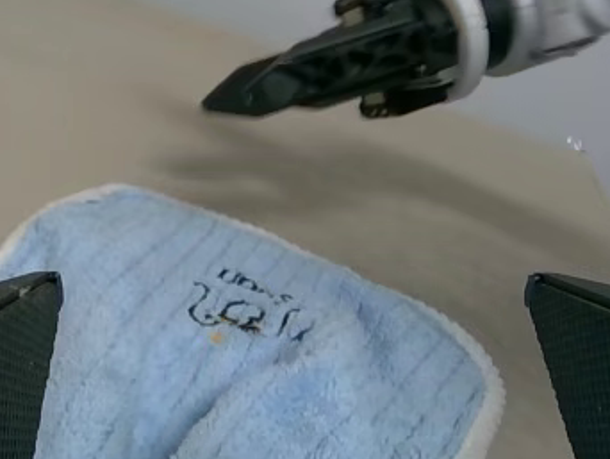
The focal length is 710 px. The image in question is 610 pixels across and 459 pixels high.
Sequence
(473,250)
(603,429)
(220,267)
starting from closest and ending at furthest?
(603,429) → (220,267) → (473,250)

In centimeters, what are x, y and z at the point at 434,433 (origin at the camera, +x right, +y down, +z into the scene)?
(4.2, 6.8, 24.0)

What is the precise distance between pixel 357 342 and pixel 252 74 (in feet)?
0.40

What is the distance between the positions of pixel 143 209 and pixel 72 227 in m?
0.04

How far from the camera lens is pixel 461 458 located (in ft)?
0.76

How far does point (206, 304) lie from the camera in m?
0.26

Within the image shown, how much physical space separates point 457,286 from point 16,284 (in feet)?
0.93

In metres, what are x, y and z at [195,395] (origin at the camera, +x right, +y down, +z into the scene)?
(-0.034, 0.052, 0.217)

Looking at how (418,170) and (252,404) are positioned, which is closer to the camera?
(252,404)

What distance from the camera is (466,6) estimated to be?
0.32m

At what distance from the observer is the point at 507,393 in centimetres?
28.6

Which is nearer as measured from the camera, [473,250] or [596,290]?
[596,290]

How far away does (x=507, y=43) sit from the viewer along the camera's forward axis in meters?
0.34

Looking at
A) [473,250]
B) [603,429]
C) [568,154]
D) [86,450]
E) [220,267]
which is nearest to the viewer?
[603,429]

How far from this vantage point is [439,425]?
0.24m

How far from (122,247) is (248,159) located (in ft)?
0.48

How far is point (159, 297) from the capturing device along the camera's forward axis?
25.5 centimetres

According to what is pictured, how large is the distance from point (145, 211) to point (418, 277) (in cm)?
13.4

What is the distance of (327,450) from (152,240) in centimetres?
12.6

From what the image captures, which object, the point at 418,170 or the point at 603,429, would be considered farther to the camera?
the point at 418,170

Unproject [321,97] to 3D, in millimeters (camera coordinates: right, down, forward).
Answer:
(7, -57, 310)

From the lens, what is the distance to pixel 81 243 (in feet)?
0.88

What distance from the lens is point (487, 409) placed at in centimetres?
26.4
